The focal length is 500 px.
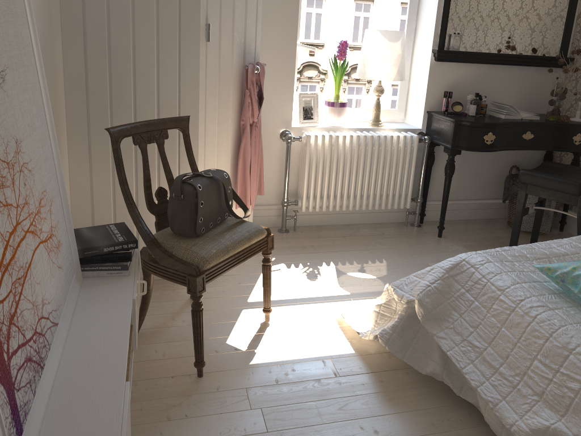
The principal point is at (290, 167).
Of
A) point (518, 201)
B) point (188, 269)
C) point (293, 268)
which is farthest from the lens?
point (518, 201)

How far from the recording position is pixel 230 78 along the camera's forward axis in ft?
8.68

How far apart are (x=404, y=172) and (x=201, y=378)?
6.75ft

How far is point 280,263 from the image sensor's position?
2892 millimetres

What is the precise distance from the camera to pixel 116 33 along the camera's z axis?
2279 mm

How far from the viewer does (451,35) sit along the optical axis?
3.37 m

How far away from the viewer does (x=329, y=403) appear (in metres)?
1.81

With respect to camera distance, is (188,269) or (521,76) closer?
(188,269)

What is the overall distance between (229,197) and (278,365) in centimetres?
71

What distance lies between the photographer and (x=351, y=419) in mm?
1743

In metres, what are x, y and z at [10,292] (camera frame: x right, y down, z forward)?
(-0.56, 0.25, 1.00)

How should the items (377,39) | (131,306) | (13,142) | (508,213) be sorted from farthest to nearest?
(508,213), (377,39), (131,306), (13,142)

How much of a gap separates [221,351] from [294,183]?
151 centimetres

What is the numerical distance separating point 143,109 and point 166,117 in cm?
24

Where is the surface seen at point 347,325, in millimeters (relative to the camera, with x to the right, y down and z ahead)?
(264, 728, 2317)

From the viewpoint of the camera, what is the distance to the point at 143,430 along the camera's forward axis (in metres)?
1.64

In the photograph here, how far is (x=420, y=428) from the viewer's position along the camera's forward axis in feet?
5.66

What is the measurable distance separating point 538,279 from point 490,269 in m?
0.16

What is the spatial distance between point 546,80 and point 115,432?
3.67 meters

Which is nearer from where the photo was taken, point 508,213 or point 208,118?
point 208,118

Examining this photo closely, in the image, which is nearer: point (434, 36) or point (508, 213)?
point (434, 36)

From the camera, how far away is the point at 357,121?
3660 mm

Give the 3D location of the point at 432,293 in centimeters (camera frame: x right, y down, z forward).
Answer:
(53, 48, 189)
